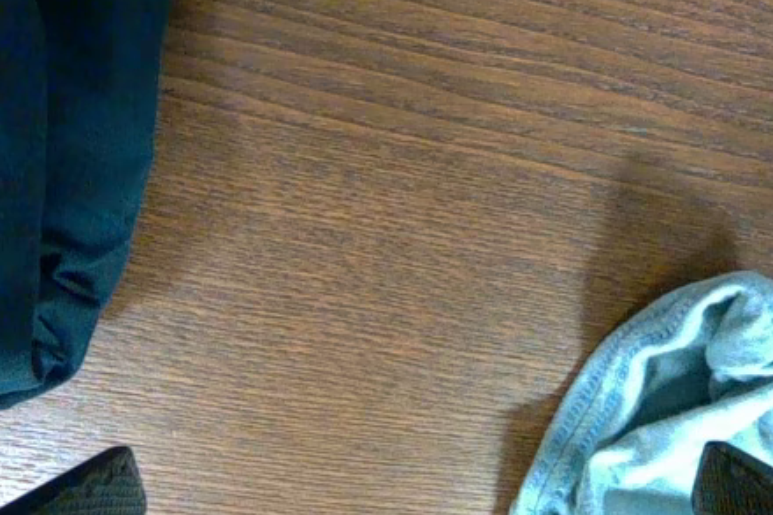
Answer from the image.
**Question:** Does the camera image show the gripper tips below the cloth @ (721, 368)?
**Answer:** Yes.

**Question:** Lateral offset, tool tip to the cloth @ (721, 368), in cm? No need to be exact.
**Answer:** Right by 8 cm.

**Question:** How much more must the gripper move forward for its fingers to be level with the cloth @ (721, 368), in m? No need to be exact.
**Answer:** 0.05 m.

